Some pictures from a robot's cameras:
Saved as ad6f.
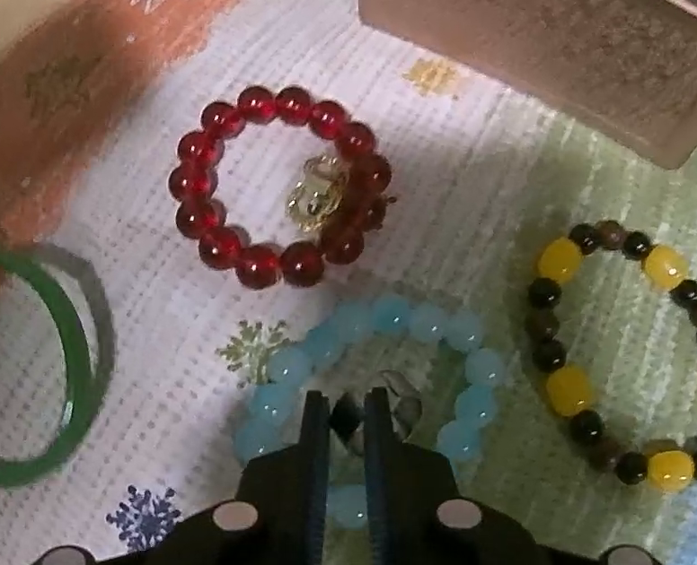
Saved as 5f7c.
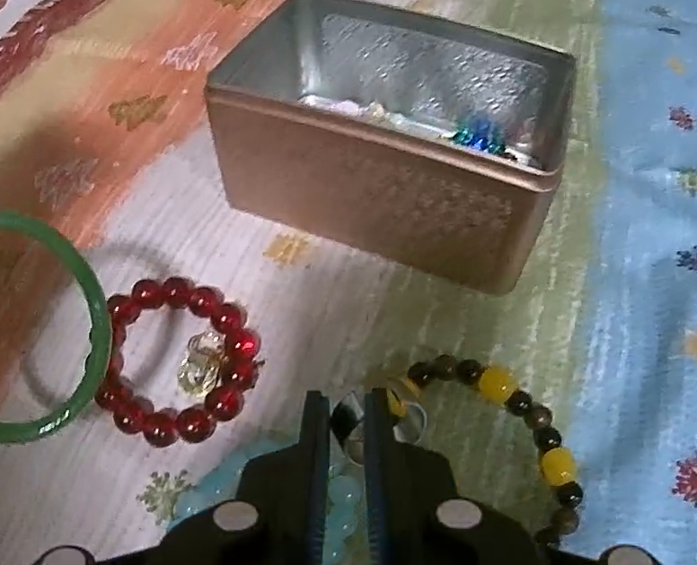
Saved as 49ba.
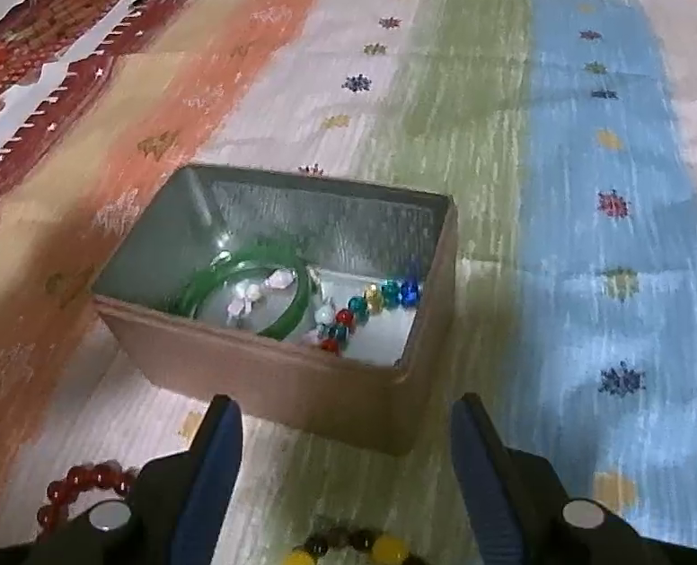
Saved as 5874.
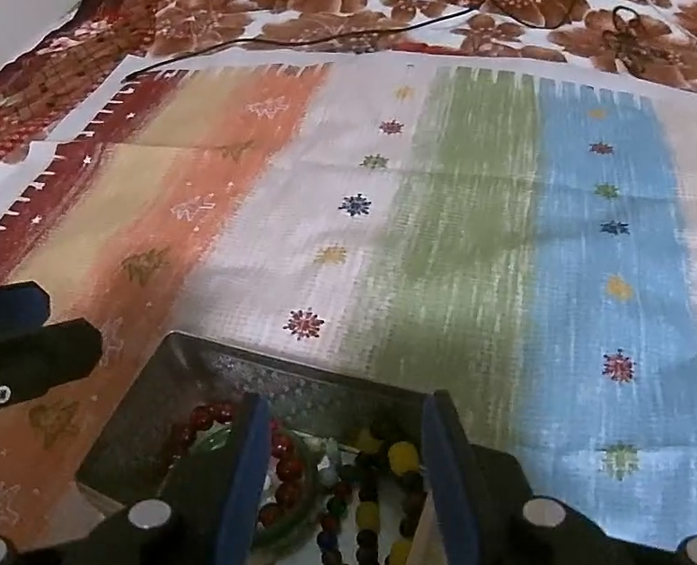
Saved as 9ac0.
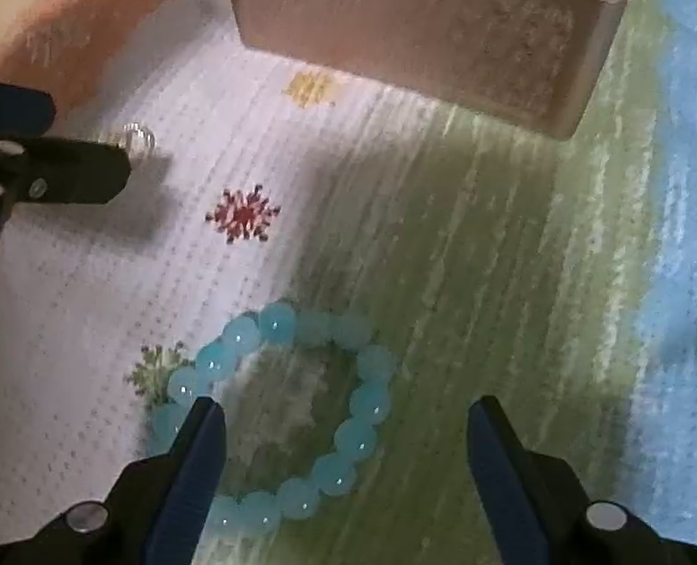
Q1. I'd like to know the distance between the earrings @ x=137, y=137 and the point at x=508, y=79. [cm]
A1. 13.5 cm

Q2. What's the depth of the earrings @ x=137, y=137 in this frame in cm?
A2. 19.1 cm

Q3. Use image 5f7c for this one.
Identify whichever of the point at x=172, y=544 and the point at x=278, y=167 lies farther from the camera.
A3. the point at x=278, y=167

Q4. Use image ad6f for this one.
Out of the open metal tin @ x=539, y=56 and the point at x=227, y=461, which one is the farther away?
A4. the open metal tin @ x=539, y=56

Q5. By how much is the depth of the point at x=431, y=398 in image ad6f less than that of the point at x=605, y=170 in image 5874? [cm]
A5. 26.0 cm

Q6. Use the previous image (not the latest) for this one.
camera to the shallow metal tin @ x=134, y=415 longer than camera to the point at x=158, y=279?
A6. no

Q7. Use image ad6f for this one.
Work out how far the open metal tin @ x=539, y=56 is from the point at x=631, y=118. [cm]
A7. 3.9 cm

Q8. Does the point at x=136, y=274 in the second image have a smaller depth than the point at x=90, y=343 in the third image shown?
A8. yes

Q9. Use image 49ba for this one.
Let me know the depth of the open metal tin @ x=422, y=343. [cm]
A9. 19.8 cm

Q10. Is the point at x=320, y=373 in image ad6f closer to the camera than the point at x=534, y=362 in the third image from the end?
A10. yes

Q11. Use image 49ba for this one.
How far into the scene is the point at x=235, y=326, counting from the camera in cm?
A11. 28.4 cm

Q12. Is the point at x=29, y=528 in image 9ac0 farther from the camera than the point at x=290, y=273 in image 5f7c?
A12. no

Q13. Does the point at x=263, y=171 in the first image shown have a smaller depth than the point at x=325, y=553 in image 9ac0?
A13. no

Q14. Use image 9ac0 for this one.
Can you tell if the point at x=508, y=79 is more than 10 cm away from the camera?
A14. yes

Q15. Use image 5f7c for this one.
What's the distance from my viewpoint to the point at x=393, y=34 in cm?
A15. 25.2 cm

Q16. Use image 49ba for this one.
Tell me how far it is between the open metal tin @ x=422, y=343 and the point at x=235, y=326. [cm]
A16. 12.2 cm

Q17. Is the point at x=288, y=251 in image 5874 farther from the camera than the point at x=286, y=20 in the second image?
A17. yes

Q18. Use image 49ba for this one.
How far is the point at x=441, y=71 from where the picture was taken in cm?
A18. 41.0 cm

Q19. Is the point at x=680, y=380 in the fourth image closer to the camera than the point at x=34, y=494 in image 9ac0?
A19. no

